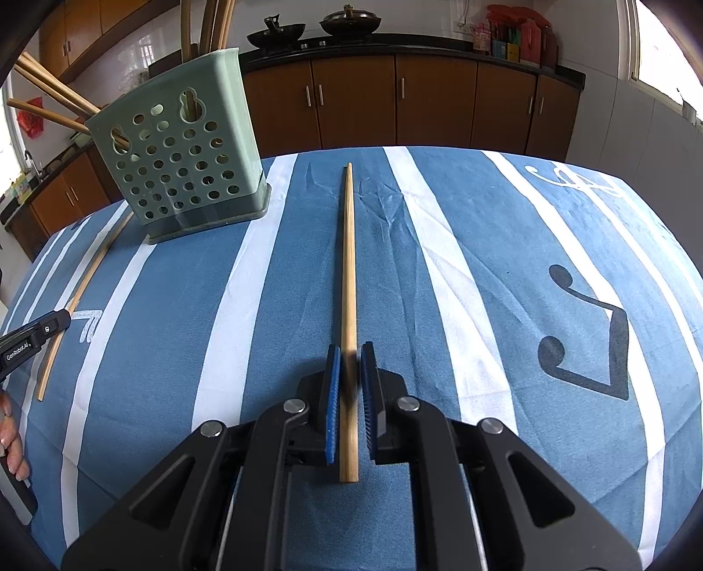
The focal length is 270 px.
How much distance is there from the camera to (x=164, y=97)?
0.116 metres

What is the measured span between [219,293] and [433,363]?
0.135m

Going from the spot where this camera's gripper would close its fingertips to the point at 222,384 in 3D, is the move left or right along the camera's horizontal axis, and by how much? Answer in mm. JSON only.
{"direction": "left", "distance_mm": 67}

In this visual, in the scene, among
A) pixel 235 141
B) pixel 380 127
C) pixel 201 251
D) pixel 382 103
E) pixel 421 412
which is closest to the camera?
pixel 421 412

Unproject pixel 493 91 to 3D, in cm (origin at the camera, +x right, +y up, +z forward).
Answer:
(71.5, 97.1, 95.9)

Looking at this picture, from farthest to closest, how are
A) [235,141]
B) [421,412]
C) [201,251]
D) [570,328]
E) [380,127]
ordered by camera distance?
1. [380,127]
2. [201,251]
3. [235,141]
4. [570,328]
5. [421,412]

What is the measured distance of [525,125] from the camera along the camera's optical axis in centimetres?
107.7

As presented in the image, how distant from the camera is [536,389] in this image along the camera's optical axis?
0.106 metres

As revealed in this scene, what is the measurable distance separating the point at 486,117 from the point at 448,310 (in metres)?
1.440

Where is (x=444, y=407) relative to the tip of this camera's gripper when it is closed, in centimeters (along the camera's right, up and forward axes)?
(4.1, -1.9, -2.1)

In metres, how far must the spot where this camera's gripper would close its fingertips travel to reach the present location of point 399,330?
0.029

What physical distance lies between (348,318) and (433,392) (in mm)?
56

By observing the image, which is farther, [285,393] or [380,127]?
[380,127]

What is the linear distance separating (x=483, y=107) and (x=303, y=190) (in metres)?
1.349

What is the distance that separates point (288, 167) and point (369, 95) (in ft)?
3.514

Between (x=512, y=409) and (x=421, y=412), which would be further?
(x=512, y=409)

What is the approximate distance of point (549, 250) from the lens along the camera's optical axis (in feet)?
0.556

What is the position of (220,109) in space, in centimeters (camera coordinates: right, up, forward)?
(-8.7, 11.7, 13.7)

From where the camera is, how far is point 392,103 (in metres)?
1.059

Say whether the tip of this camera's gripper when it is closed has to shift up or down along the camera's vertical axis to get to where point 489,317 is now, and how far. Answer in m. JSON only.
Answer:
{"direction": "up", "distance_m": 0.018}

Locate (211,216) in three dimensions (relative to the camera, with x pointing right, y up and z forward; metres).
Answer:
(-0.120, 0.059, 0.206)

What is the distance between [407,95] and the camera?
1028mm

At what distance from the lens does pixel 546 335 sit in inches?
4.90

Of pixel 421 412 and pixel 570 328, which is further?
pixel 570 328

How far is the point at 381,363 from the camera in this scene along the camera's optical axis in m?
0.126

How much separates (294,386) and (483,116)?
150.2 centimetres

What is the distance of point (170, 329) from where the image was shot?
14.5cm
